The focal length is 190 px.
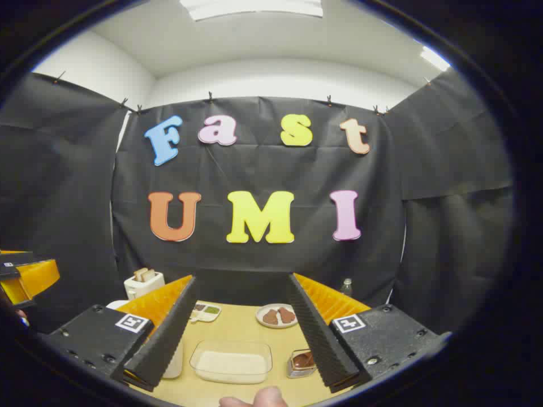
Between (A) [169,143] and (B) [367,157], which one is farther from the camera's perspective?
(B) [367,157]

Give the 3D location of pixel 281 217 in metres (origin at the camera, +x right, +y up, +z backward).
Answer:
(0.057, -0.083, -0.965)

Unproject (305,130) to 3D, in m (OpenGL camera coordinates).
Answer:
(0.237, 0.531, -1.080)

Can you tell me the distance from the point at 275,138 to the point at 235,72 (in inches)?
43.66

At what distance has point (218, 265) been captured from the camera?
886 millimetres

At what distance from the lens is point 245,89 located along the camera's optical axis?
1.266 metres

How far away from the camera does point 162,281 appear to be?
0.704 meters

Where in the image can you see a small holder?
(302,362)

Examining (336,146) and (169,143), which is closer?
(169,143)

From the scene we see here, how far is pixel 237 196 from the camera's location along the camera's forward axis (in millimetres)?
970

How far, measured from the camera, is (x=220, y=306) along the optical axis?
747 millimetres

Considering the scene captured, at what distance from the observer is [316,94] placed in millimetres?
1201

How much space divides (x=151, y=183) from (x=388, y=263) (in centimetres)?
156.1

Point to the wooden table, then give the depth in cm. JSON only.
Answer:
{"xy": [241, 325], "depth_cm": 59.3}

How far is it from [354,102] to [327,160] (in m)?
0.822

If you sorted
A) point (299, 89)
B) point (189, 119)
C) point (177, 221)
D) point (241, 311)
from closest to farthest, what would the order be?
point (241, 311)
point (177, 221)
point (189, 119)
point (299, 89)

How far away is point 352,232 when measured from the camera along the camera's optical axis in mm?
956

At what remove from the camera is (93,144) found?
2.100ft

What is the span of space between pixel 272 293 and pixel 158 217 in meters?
0.793
